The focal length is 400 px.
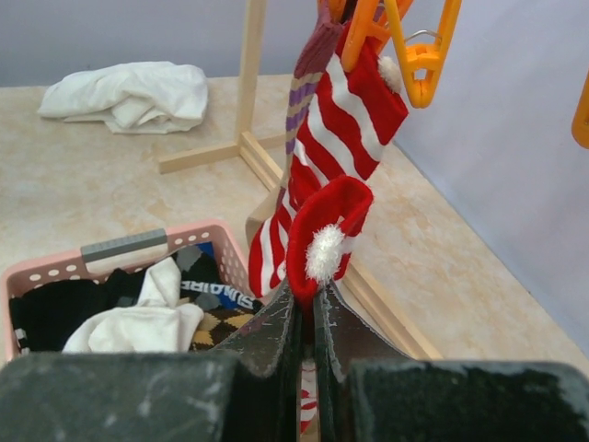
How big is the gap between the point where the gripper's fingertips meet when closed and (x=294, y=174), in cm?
14.7

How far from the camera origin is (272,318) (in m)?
0.097

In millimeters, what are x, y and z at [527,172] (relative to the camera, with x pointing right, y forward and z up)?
(350, 571, 73)

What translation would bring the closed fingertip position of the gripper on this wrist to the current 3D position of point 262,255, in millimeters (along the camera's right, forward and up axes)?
(-34, 213, -10)

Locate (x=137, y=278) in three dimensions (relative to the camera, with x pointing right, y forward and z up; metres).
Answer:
(-0.161, 0.421, -0.059)

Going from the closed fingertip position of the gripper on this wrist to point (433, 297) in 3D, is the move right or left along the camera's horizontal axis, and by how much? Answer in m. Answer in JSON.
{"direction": "right", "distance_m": 0.188}

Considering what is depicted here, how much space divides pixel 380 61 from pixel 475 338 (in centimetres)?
43.4

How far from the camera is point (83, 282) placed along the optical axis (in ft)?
1.338

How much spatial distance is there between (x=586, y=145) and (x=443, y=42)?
0.239 ft

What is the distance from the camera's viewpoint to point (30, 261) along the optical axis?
0.378 m

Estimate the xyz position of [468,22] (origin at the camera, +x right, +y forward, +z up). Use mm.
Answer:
(280, 617, 318)

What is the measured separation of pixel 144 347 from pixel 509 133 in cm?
57.3

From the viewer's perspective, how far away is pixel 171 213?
556mm

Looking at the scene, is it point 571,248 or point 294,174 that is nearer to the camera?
point 294,174

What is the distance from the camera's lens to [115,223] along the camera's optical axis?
20.77 inches

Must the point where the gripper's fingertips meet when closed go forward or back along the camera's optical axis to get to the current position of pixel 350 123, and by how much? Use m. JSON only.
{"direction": "forward", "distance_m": 0.080}

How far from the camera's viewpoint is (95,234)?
1.674ft

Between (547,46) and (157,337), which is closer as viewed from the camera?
(157,337)

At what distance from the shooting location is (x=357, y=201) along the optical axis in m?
0.153

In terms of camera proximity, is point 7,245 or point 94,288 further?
point 7,245

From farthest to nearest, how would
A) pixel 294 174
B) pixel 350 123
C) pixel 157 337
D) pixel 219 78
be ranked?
pixel 219 78
pixel 157 337
pixel 294 174
pixel 350 123

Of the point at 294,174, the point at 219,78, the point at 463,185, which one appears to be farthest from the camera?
the point at 219,78

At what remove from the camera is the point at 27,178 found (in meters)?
0.550

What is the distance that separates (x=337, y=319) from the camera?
3.70 inches

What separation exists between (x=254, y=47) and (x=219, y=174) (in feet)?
0.632

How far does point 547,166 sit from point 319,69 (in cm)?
44.3

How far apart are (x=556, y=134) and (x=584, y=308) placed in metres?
0.247
